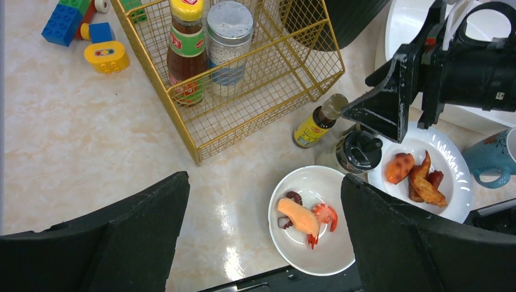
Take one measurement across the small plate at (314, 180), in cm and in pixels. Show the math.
Real size ≈ 15.0 cm
Edges: (302, 168), (315, 275)
Size in pixels = √((315 - 302)² + (275 - 168)²) = 108 px
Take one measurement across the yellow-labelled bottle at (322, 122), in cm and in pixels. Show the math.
Real size ≈ 3.3 cm
Edges: (312, 112), (328, 128)
Size in pixels = √((328 - 312)² + (128 - 112)²) = 23 px
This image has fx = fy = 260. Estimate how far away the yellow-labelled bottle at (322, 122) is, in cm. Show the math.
Distance from the camera = focal length · real size / size in pixels = 260 · 3.3 / 23 = 37.3 cm
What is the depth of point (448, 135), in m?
0.549
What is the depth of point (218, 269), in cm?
40.4
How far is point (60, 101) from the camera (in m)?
0.431
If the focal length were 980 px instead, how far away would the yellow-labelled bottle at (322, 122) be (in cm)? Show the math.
Distance from the camera = focal length · real size / size in pixels = 980 · 3.3 / 23 = 140.6 cm
